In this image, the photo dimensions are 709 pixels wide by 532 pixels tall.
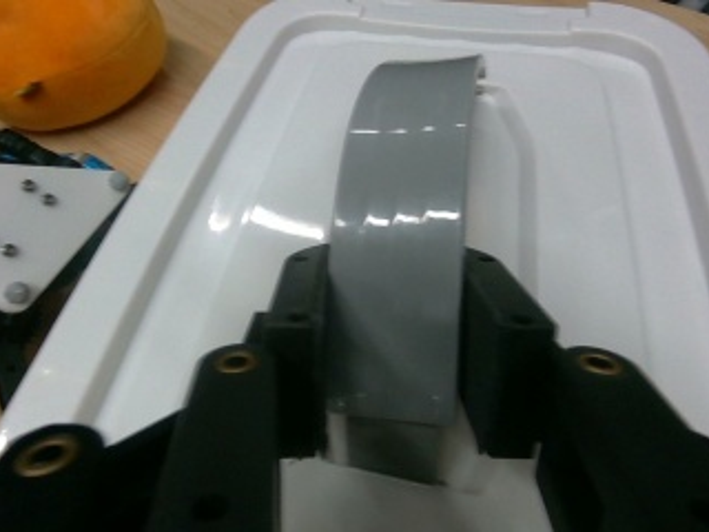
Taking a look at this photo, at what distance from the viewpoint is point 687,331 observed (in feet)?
0.418

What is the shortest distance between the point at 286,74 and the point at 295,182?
69 millimetres

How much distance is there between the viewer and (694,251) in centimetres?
15.0

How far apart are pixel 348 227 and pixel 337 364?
0.028 meters

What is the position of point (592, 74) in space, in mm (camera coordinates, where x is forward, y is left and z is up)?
(210, -103, 83)

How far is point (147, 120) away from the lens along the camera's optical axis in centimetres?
35.7

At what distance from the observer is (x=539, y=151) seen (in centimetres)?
18.4

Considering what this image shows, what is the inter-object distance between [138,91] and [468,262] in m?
0.341

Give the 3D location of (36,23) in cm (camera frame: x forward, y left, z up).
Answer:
(29.8, 20.2, 15.4)

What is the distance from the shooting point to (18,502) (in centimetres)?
4.8

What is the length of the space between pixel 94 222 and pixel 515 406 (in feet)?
0.496

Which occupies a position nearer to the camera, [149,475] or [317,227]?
[149,475]

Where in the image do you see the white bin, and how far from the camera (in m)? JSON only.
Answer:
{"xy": [636, 222], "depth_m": 0.164}

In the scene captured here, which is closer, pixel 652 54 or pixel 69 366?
pixel 69 366

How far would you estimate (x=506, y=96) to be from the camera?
0.202 m

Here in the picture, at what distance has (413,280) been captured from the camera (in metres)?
0.093

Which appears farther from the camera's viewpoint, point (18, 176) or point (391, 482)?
point (18, 176)

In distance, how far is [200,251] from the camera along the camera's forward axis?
0.164 meters
